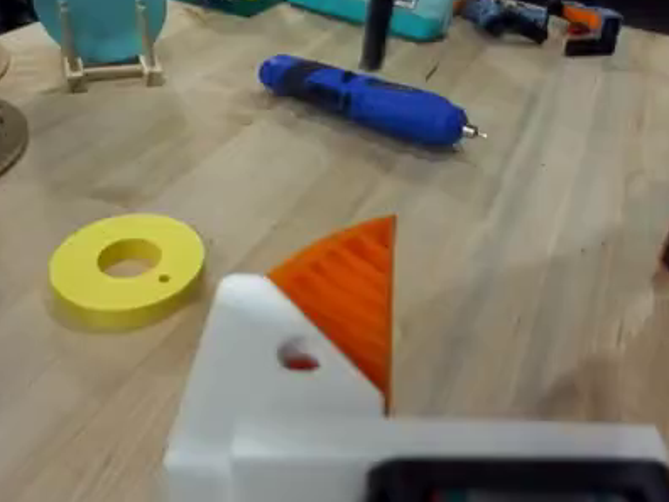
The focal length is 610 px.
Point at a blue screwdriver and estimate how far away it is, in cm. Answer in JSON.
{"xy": [406, 112], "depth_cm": 53.9}
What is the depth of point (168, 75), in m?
0.622
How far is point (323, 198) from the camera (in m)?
0.478
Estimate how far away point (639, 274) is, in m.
0.445
